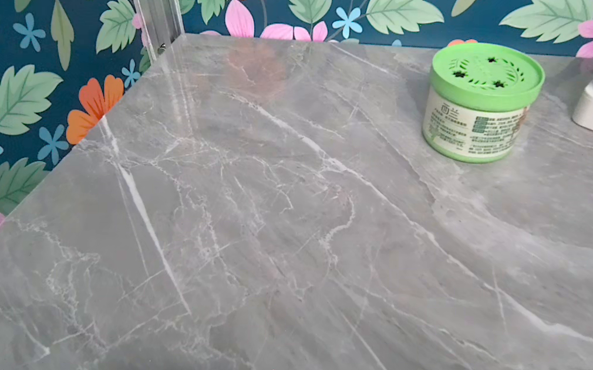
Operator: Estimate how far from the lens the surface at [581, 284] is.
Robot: The depth is 8.1 in.
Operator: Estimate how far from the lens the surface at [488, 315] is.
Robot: The depth is 7.7 in.
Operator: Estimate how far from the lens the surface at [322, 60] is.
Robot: The depth is 15.1 in.
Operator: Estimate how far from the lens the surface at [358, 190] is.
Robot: The depth is 10.2 in.
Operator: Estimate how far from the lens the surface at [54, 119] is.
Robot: The depth is 13.9 in.
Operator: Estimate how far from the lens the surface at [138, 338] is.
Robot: The depth is 7.7 in.
